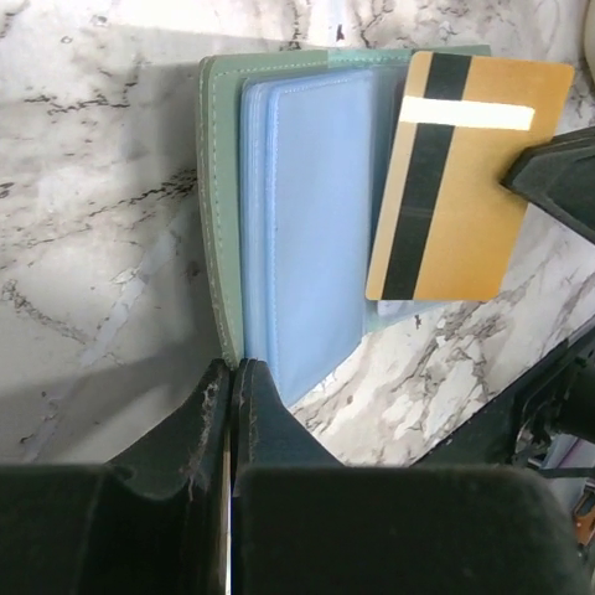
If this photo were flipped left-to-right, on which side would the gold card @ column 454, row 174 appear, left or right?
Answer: Left.
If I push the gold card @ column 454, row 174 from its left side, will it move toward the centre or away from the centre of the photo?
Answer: Away from the centre.
